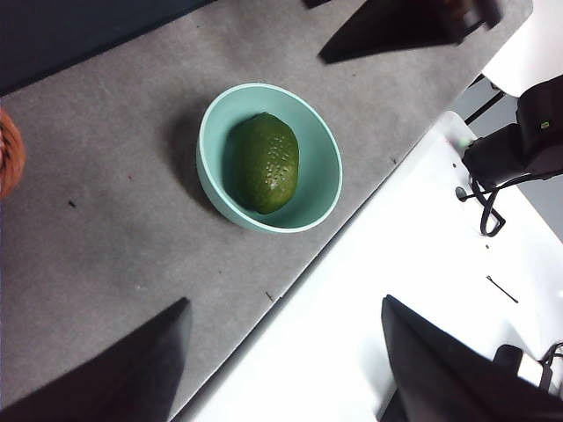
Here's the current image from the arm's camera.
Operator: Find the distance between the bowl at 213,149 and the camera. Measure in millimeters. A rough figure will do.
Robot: 329 mm
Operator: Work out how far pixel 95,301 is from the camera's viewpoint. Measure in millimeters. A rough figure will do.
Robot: 261 mm
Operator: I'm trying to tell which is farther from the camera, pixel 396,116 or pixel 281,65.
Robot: Pixel 396,116
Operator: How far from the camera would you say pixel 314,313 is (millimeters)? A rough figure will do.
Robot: 339 mm
